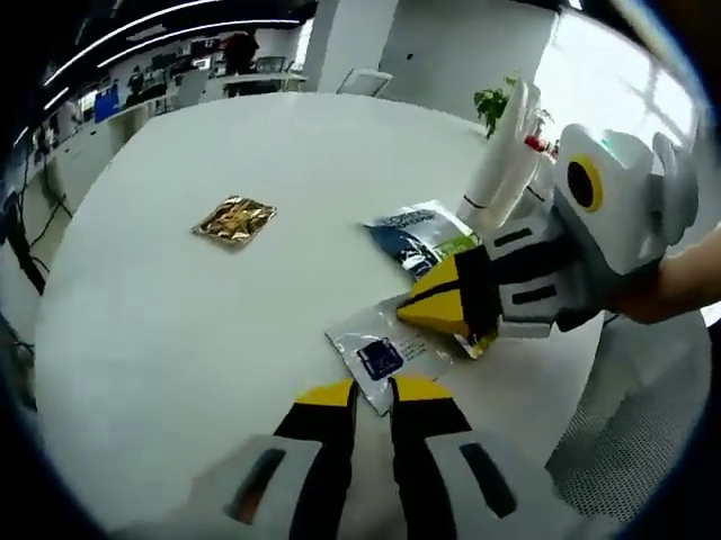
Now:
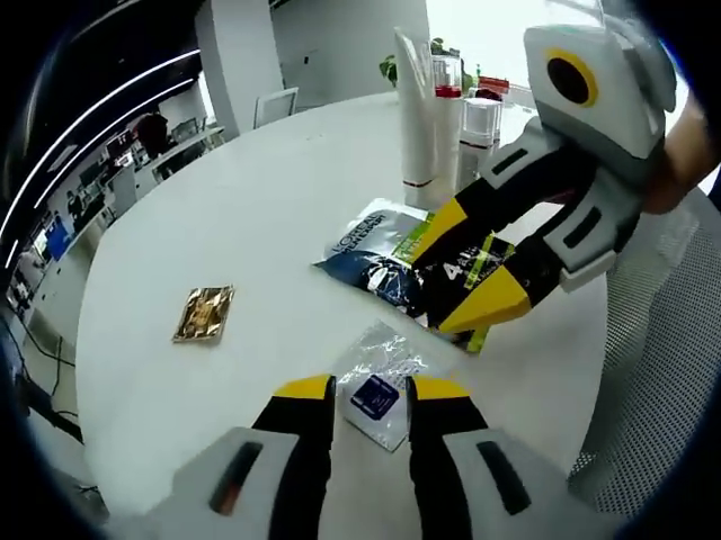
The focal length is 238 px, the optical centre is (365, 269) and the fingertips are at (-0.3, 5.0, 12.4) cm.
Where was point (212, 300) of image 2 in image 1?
[249, 211]
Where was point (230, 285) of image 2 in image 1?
[274, 206]
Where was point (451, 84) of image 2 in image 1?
[539, 139]
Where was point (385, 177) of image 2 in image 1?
[446, 187]
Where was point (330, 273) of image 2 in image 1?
[374, 238]
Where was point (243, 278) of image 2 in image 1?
[285, 207]
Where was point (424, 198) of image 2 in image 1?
[474, 218]
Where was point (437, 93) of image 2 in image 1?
[526, 141]
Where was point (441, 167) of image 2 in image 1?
[497, 203]
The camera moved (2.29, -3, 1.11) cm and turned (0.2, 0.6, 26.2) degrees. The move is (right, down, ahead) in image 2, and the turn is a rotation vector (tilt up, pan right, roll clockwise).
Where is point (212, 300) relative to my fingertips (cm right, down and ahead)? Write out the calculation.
Same point in image 1: (249, 211)
Lens distortion: too large to triangulate
Depth by eye: about 19.5 cm
Right of the camera: about -14.9 cm
Down from the camera: about 3.0 cm
Offset = (right, down, depth) - fingertips = (-14.9, 3.0, 19.5) - (-0.3, 5.0, 12.4) = (-14.6, -2.0, 7.1) cm
Between the fingers? no
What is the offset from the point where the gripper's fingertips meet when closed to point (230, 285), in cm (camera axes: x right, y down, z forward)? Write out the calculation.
Same point in image 1: (274, 206)
Lens distortion: too large to triangulate
Depth by eye: about 20.6 cm
Right of the camera: about -13.2 cm
Down from the camera: about 1.6 cm
Offset = (right, down, depth) - fingertips = (-13.2, 1.6, 20.6) - (-0.3, 5.0, 12.4) = (-12.9, -3.4, 8.2) cm
Between the fingers? no
